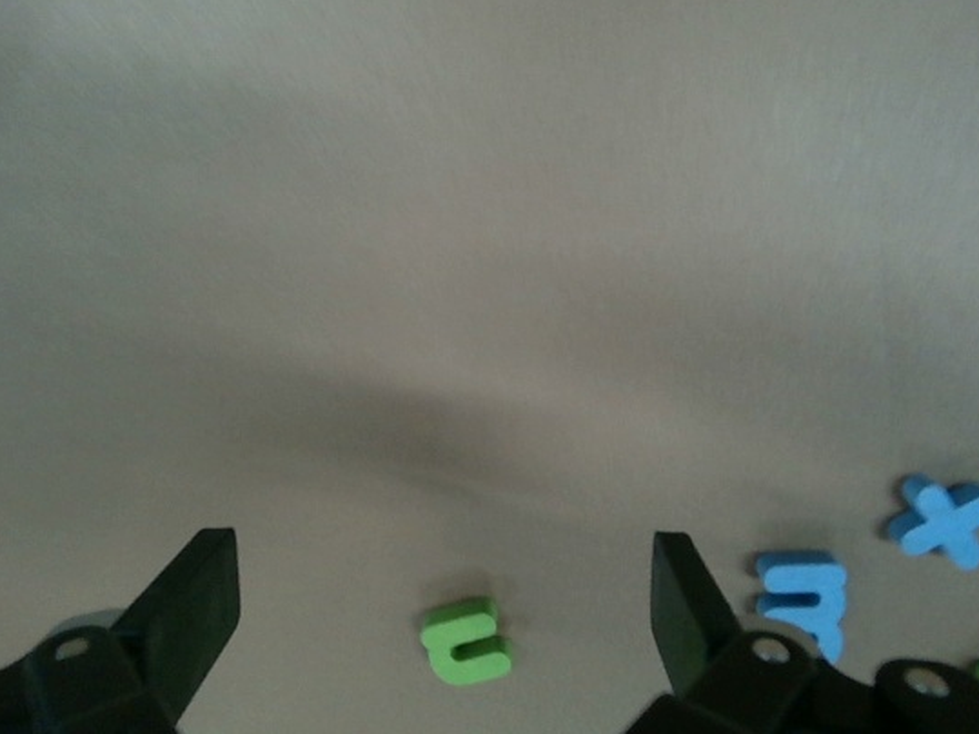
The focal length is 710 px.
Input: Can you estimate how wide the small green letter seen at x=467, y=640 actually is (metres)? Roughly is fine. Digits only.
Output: 0.02
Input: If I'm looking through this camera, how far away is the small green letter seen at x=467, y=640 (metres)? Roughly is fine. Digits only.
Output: 0.21
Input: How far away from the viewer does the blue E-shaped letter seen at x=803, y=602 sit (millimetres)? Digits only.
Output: 210
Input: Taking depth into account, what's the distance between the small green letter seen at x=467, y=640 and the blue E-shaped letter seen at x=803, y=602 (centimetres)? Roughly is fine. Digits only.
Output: 10
